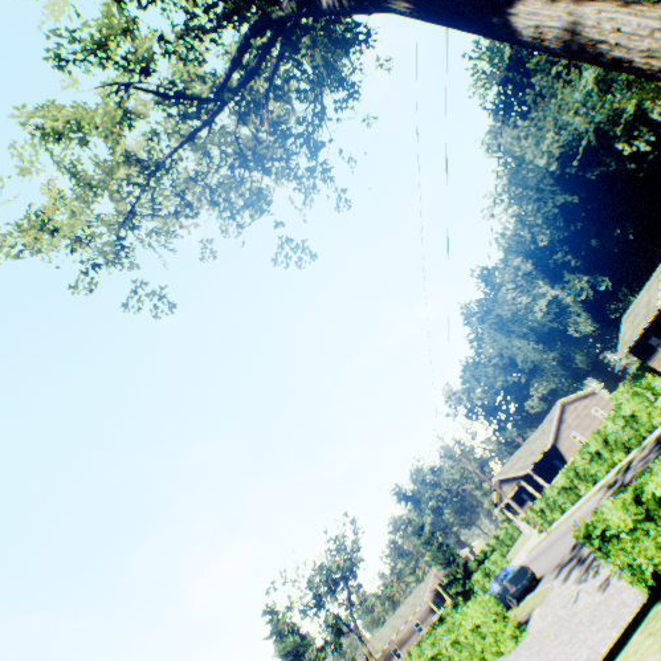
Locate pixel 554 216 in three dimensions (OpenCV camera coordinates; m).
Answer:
(28.16, -14.39, 52.53)

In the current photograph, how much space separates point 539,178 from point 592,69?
1187 cm

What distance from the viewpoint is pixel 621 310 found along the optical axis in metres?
51.0

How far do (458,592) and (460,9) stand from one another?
6500 centimetres

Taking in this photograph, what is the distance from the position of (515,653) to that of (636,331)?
33.0 metres

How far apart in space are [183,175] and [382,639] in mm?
78761

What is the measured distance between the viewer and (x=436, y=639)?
23.3 m

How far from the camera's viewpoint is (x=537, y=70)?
5434 cm

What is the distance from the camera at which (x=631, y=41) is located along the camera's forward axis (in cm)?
373

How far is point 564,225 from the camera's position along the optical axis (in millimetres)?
49481

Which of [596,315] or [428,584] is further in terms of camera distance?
[428,584]

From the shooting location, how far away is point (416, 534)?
59305 mm

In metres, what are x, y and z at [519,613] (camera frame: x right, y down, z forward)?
(9.32, 13.87, 20.92)

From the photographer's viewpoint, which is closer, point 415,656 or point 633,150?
point 415,656

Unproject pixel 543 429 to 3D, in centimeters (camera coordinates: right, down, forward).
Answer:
(2580, 1191, 5100)

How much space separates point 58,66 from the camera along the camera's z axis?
9.64 m

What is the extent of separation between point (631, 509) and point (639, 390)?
124ft

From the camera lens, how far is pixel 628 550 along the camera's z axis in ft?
30.5

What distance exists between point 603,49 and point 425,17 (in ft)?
7.79

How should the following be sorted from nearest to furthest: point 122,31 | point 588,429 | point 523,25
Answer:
point 523,25
point 122,31
point 588,429

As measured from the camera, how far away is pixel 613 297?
2193 inches

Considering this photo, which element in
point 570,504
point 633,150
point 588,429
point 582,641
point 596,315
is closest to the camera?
point 582,641

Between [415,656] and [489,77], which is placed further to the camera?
[489,77]
